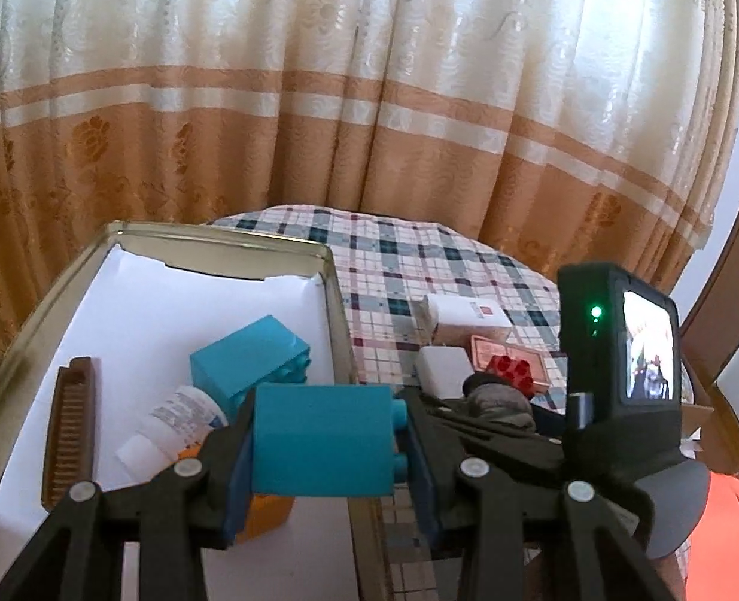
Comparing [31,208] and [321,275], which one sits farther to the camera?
[31,208]

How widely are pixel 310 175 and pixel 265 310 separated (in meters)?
0.28

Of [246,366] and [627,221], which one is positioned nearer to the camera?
[246,366]

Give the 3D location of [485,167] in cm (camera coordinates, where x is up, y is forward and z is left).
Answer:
(18.3, 46.7, -16.4)

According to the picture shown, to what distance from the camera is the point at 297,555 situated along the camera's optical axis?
0.461 feet

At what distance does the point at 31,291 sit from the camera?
1.954 ft

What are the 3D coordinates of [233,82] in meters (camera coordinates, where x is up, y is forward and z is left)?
(0.316, 0.433, 0.186)

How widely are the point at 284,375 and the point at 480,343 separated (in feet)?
0.56

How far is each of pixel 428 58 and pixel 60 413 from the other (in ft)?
1.71

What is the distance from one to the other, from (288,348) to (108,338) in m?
0.13

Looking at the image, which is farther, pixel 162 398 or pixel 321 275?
pixel 321 275

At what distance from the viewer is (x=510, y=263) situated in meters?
0.45

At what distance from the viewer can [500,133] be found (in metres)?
0.43

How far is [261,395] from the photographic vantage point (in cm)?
9.4

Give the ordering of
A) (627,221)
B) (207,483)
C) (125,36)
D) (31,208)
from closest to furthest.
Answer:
(207,483) < (125,36) < (31,208) < (627,221)

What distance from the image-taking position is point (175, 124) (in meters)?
0.40

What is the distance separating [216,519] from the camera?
2.38 inches

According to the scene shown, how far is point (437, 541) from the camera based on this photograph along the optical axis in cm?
6.4

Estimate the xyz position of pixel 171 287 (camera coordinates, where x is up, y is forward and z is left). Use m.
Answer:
(0.011, 0.264, 0.159)

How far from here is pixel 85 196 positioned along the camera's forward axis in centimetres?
44.9

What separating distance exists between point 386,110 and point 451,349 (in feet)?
1.09

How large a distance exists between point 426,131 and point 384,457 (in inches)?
18.25

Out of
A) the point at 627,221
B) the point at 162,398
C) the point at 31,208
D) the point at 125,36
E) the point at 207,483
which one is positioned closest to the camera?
the point at 207,483
